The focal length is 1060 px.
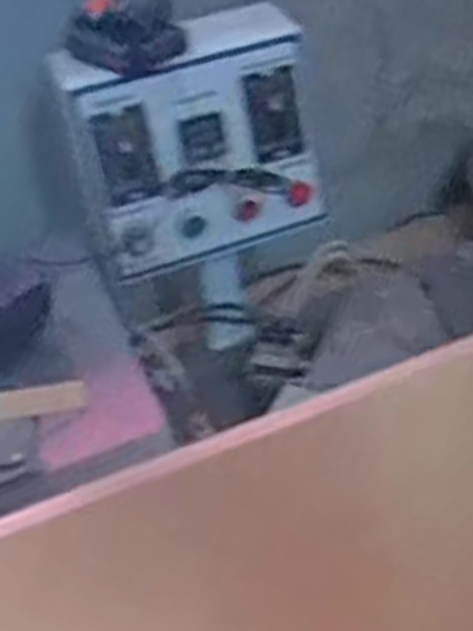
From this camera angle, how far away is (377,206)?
1.765 metres

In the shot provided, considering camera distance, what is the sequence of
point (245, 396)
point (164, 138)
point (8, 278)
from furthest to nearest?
1. point (245, 396)
2. point (164, 138)
3. point (8, 278)

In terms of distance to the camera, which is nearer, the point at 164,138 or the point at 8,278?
the point at 8,278

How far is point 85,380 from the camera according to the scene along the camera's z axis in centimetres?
94.1

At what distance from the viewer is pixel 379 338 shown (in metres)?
1.164

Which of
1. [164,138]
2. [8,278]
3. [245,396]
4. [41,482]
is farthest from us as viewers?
[245,396]

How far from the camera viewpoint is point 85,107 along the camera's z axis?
1.045 meters

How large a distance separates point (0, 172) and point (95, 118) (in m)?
0.273

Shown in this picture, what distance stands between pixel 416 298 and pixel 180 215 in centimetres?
27.7

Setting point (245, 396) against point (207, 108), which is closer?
point (207, 108)

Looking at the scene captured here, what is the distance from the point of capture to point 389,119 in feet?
5.280

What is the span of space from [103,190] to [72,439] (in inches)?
12.52

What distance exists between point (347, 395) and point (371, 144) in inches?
40.30

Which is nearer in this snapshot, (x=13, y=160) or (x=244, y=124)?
(x=244, y=124)

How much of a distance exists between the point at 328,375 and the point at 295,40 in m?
0.355

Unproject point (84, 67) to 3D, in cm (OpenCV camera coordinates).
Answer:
(-14.9, -24.3, 104.4)

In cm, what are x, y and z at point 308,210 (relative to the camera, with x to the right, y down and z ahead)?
(7.9, -11.5, 115.6)

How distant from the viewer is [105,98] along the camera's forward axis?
1045mm

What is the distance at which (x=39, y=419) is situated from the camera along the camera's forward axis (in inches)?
34.46

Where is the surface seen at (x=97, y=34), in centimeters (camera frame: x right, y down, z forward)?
(-13.6, -27.7, 104.6)

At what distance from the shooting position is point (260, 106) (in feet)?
3.594

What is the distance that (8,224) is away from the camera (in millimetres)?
1315

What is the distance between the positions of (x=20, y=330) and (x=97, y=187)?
0.728 feet
